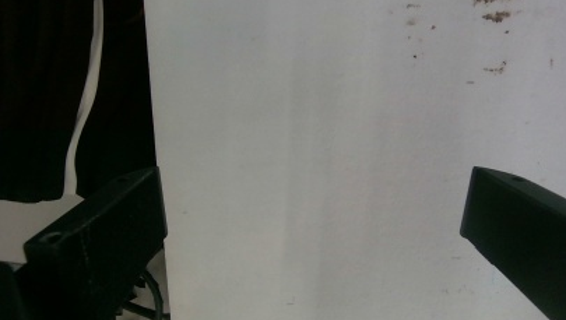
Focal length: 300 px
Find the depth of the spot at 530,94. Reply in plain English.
Around 0.200 meters.
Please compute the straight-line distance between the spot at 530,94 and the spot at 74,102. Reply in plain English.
0.377 meters
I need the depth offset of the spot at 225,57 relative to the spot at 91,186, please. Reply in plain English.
Just about -0.107 meters.
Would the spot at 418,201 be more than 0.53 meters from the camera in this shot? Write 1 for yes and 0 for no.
0
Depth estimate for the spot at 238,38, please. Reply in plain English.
The spot at 238,38 sits about 0.211 meters away.
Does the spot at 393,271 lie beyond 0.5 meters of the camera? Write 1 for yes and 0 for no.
0
